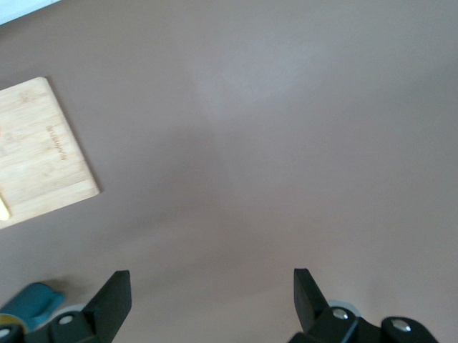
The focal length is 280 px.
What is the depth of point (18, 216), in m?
0.548
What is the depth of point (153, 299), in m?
0.622
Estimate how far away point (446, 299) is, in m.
0.651
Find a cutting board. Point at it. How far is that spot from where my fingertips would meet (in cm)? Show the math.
Where the fingertips would meet: at (212, 273), depth ≈ 16.4 cm
Cutting board: at (45, 173), depth ≈ 53.3 cm
Forward = object depth - fingertip depth = 53.3 - 16.4 = 36.9 cm
Right of the fingertips ≈ -35.0 cm
Down from the fingertips ≈ -5.8 cm
Total distance = √(forward² + right² + down²) = √(36.9² + (-35.0)² + (-5.8)²) = 51.2 cm
